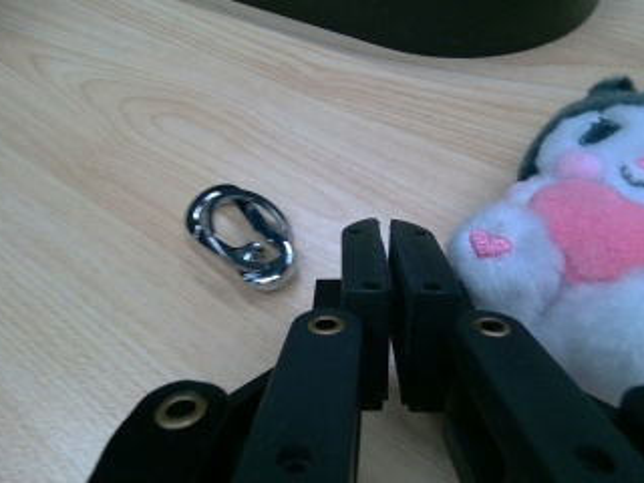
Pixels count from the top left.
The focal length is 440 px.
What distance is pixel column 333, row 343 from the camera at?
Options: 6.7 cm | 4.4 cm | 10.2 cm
6.7 cm
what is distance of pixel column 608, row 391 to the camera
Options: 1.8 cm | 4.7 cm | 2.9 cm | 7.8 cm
7.8 cm
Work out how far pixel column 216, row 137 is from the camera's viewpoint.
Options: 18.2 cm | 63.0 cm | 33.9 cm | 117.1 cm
18.2 cm
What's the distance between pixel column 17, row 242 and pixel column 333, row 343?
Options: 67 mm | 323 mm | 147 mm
147 mm
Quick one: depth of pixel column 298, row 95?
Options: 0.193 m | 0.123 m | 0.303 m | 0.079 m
0.193 m
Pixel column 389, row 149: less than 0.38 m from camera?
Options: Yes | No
Yes
